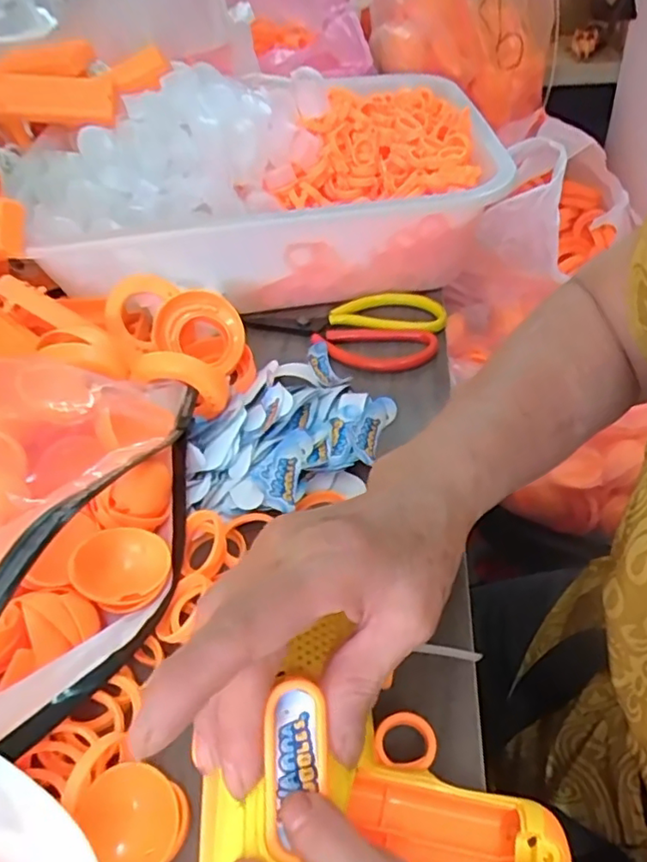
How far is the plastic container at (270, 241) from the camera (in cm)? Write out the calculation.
Edge pixels: (28, 244), (514, 179)
True size ~ 40.9 cm
Size in the image = sqrt((514 - 28)**2 + (244 - 179)**2) = 490 px
Focal length ~ 590 px
Depth = focal length * true size / size in the image = 590 * 40.9 / 490 = 49.2 cm
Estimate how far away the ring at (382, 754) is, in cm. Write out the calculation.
Edge pixels: (373, 741), (437, 741)
True size ~ 2.5 cm
Size in the image = 437 - 373 = 64 px
Depth = focal length * true size / size in the image = 590 * 2.5 / 64 = 23.0 cm
